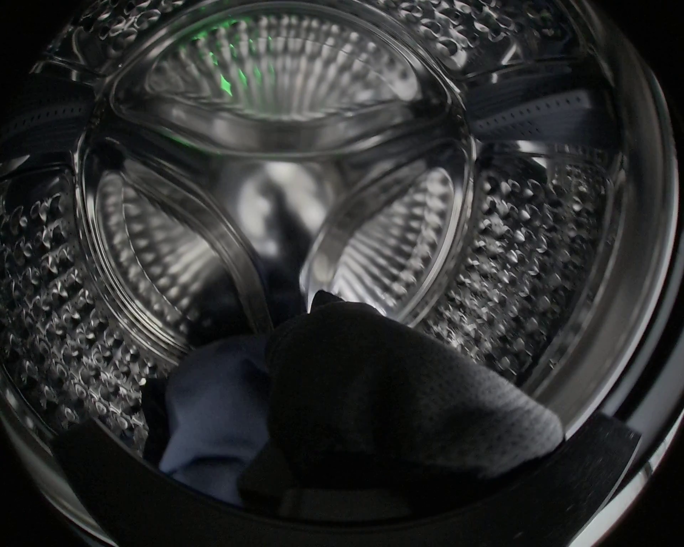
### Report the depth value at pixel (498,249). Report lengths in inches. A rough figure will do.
Around 8 inches.

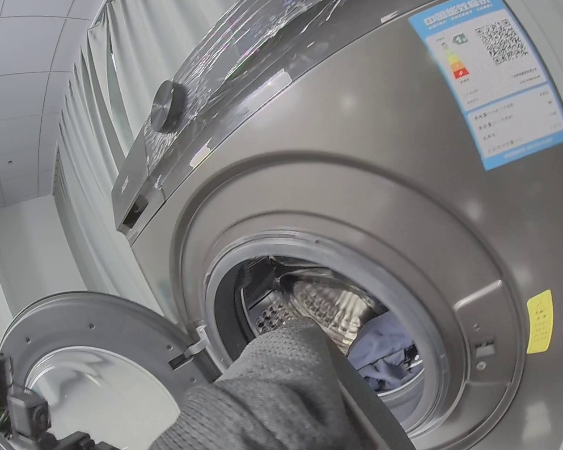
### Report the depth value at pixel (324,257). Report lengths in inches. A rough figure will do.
Around 7 inches.

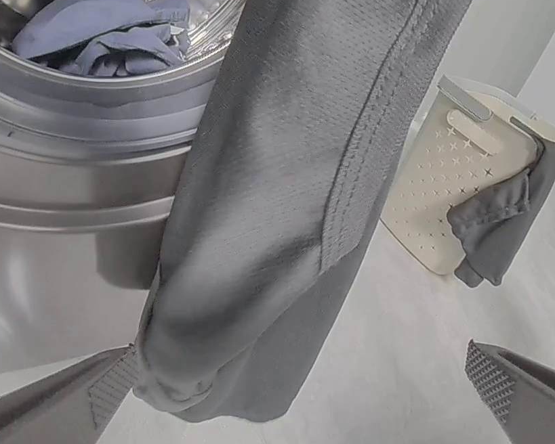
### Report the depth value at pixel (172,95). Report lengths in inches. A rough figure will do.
Around 10 inches.

